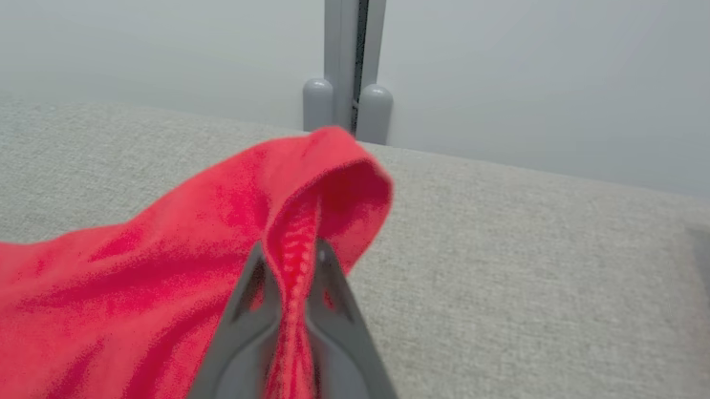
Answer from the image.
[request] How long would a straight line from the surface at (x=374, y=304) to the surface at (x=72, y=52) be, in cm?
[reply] Somewhere around 61.8 cm.
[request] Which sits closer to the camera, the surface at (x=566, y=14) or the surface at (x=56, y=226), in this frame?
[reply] Closer: the surface at (x=56, y=226)
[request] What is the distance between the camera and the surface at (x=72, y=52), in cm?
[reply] Maybe 60.3 cm.
